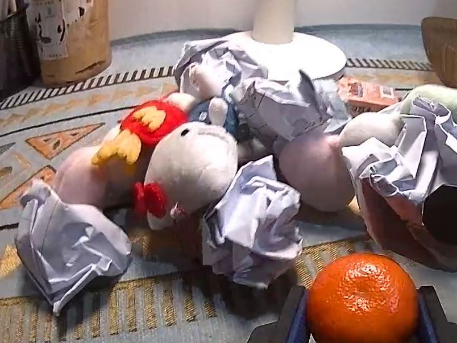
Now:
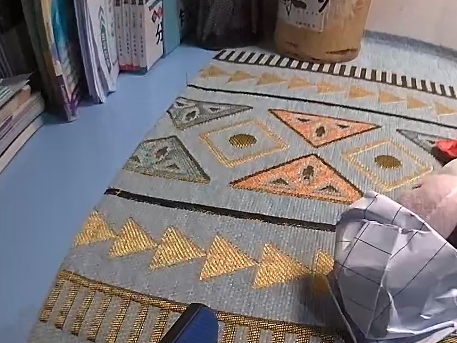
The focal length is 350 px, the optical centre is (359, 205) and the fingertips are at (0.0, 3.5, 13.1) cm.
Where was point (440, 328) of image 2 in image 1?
[84, 272]
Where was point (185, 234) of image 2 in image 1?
out of view
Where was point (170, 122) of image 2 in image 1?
out of view
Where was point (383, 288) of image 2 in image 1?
[34, 249]
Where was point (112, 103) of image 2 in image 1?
out of view
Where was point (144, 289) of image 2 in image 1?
out of view
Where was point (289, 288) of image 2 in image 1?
[17, 272]
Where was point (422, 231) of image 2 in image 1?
[48, 197]
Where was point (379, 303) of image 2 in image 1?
[37, 262]
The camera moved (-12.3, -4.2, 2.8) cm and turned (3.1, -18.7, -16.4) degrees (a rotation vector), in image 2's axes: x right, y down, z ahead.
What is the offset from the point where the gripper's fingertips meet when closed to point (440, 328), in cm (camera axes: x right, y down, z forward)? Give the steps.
In image 1: (84, 272)
Lens distortion: too large to triangulate
Depth ≈ 13.4 cm
Right of the camera ≈ 3.3 cm
Down from the camera ≈ 5.0 cm
Offset = (right, down, depth) − fingertips = (3.3, 5.0, 13.4) − (0.0, 3.5, 13.1) = (3.3, 1.5, 0.3) cm
Would the fingertips close on that exact spot? maybe
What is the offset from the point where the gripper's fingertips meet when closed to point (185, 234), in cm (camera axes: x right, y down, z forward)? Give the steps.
In image 1: out of view, so can't triangulate
Depth ≈ 16.4 cm
Right of the camera ≈ -9.0 cm
Down from the camera ≈ 1.5 cm
Offset = (right, down, depth) − fingertips = (-9.0, 1.5, 16.4) − (0.0, 3.5, 13.1) = (-9.0, -2.0, 3.3) cm
Would the fingertips close on that exact spot? no
